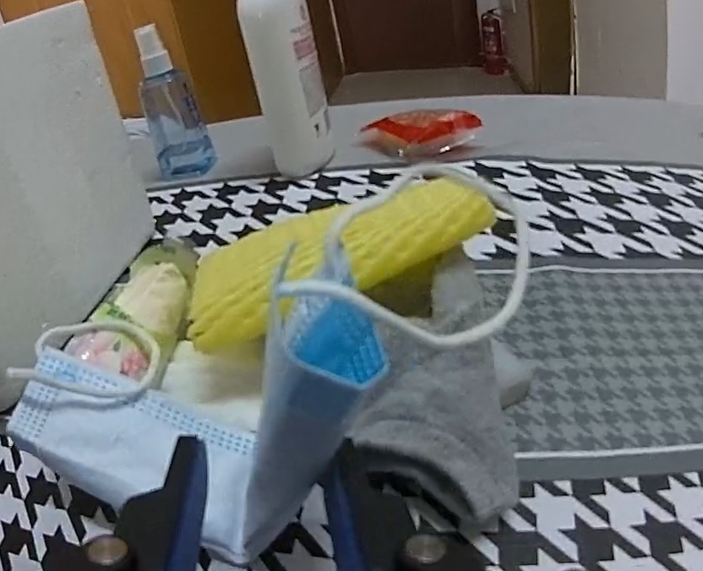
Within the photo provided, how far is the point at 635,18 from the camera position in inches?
44.87

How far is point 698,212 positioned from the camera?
0.266 m

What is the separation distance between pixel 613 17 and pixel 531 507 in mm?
1660

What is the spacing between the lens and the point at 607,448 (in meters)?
0.154

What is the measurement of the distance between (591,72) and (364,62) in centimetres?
229.7

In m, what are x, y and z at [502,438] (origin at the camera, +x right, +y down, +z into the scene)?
(0.045, 0.043, 0.141)

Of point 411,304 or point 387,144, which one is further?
point 387,144

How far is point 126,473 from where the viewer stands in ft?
0.444

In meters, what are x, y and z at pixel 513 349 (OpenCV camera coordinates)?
(0.065, 0.024, 0.198)

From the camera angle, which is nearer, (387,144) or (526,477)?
(526,477)

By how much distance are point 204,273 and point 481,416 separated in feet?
0.390

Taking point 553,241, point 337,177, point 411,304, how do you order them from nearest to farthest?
point 411,304 → point 553,241 → point 337,177

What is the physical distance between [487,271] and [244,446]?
144 mm

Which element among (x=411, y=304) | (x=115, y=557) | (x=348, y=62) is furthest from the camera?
(x=348, y=62)

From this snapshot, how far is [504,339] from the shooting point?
0.203 meters

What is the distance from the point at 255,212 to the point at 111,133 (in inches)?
4.08

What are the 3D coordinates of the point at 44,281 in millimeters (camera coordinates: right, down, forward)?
(-147, -4, 218)

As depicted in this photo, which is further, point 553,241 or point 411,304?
point 553,241

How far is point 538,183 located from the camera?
30.9cm

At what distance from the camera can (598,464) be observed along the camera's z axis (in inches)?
5.92

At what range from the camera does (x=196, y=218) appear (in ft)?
1.080

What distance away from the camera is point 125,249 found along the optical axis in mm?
286

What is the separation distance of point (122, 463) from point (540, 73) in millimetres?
2847
